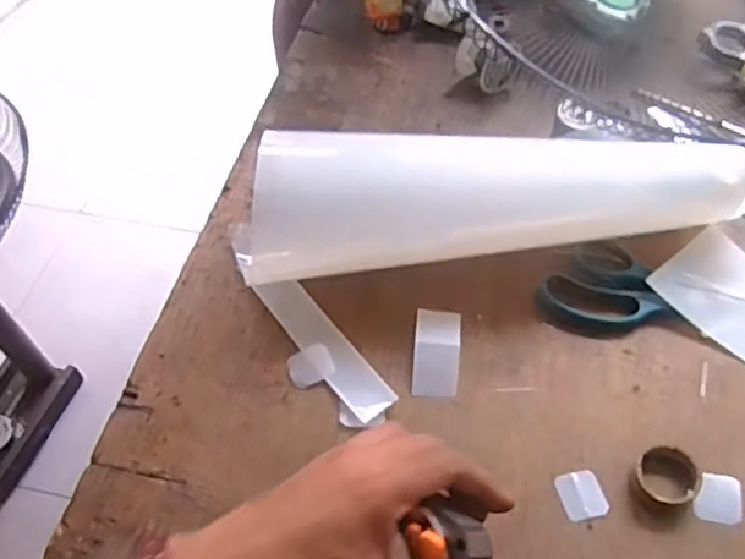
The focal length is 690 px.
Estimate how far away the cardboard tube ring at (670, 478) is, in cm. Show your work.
Edge pixels: (633, 478), (701, 478)
Physical size: about 4.5 cm
Size in pixels = 701 - 633 = 68 px
Distance = focal length * physical size / size in pixels = 690 * 4.5 / 68 = 45.7 cm
